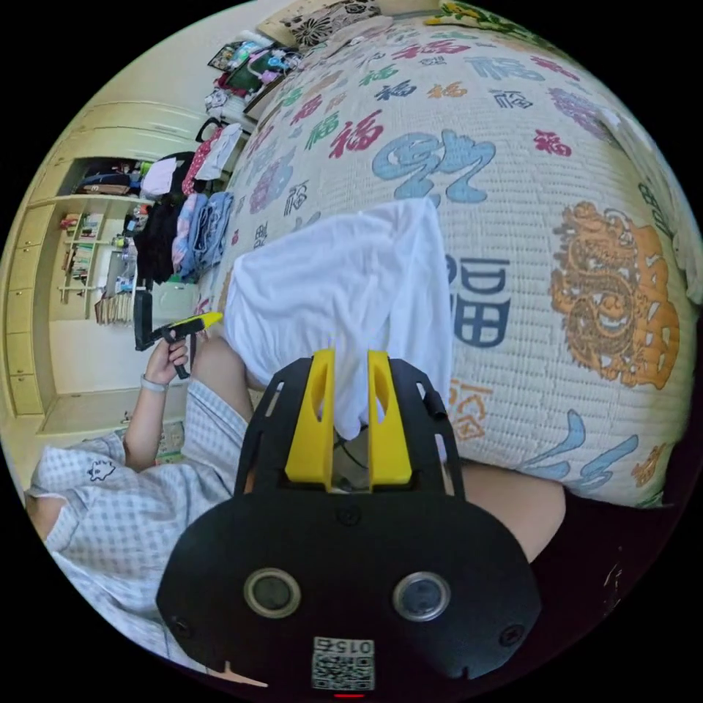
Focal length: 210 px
Operator: From the viewpoint of this shot, is the spot at column 471, row 400 under 20 centimeters away?
(1) No (2) Yes
Robot: (2) Yes
Operator: In the actual world, the spot at column 350, row 266 is how far from the spot at column 288, row 221?
(1) 19.9 centimeters (2) 28.7 centimeters
Robot: (1) 19.9 centimeters
Operator: Tell me: the spot at column 485, row 336 or the spot at column 350, row 266, which is nearer the camera?
(1) the spot at column 485, row 336 (2) the spot at column 350, row 266
Robot: (1) the spot at column 485, row 336
